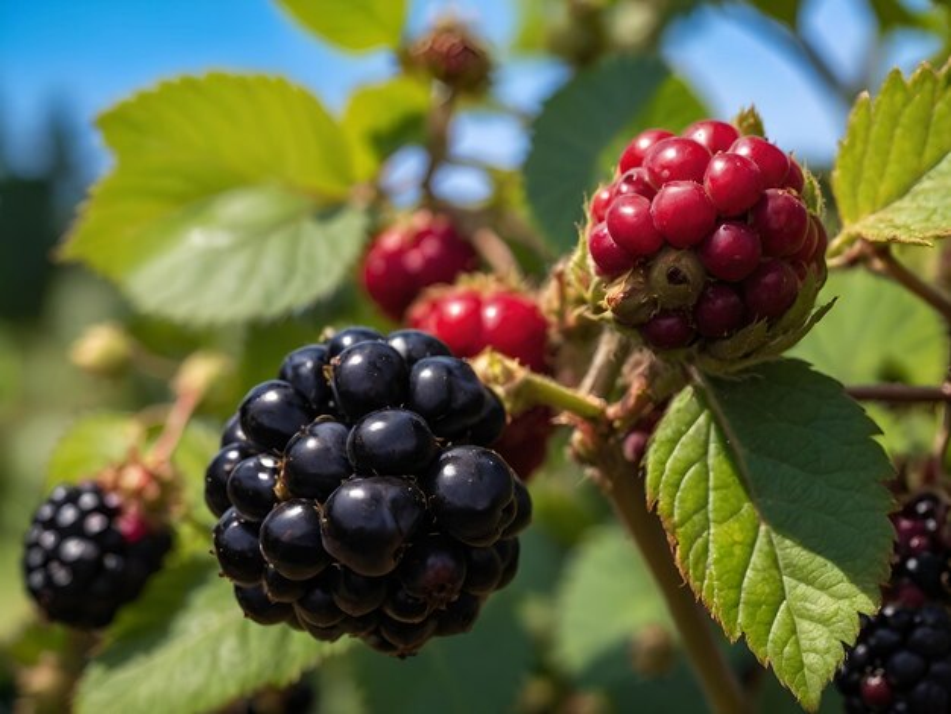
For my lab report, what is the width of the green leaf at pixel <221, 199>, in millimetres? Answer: ~26 millimetres.
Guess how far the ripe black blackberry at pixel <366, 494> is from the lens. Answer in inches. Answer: ~4.8 inches.
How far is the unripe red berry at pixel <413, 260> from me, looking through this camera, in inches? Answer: ~7.2 inches.
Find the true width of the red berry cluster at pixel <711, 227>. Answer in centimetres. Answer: ~1.7 centimetres.
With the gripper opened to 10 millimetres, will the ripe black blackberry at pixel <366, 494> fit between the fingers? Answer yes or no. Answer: No.
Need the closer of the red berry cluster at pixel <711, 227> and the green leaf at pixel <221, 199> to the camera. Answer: The red berry cluster.
